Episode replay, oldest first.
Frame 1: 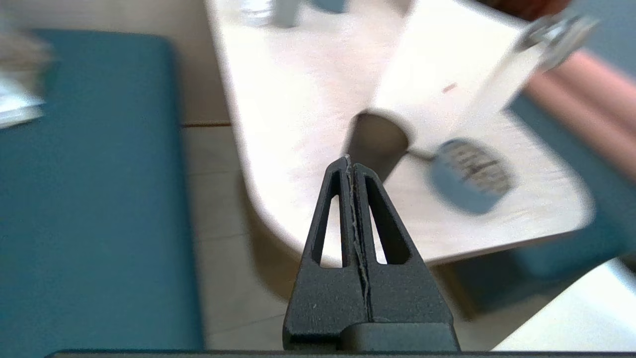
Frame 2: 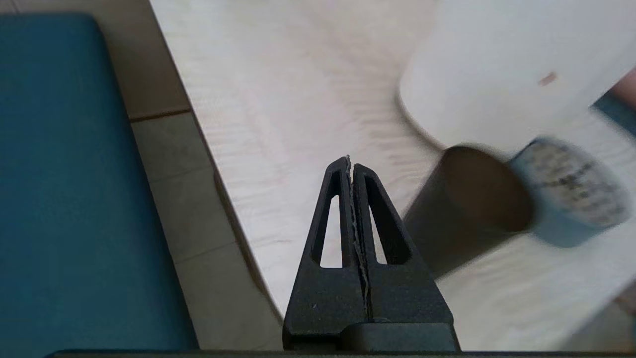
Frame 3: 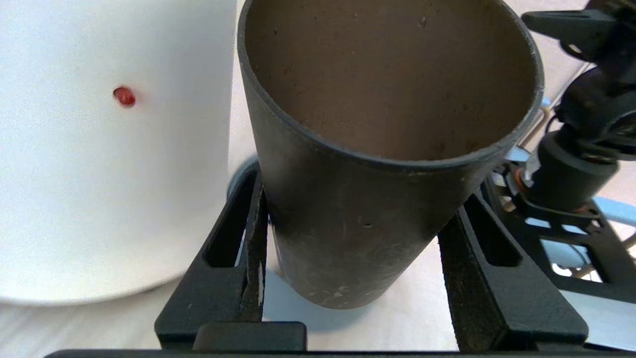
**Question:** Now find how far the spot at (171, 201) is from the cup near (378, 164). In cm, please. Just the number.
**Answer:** 12.2

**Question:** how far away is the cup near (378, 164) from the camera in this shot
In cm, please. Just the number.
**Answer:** 7.2

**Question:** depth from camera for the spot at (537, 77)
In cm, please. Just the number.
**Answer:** 9.1

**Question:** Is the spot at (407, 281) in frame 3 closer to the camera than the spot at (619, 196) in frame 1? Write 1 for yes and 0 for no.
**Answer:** 1

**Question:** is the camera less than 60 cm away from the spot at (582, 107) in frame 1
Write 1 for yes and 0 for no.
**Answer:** 0

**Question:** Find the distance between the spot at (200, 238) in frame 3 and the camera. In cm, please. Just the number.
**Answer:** 19.2

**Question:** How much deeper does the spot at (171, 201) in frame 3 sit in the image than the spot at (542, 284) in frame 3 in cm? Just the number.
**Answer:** 6.0

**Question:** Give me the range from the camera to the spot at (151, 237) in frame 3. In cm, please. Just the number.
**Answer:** 16.7

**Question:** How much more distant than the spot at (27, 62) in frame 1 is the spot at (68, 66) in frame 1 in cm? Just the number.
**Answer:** 15.4

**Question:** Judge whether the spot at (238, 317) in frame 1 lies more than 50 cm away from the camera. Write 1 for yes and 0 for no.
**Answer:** 1

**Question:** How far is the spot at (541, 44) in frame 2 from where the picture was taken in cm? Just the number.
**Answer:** 28.6

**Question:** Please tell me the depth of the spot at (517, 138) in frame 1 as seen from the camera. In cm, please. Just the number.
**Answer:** 72.7

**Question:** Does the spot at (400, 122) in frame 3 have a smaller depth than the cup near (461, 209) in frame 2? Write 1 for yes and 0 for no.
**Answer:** 1

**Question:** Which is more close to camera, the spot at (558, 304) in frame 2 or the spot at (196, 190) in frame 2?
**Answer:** spot at (558, 304) in frame 2

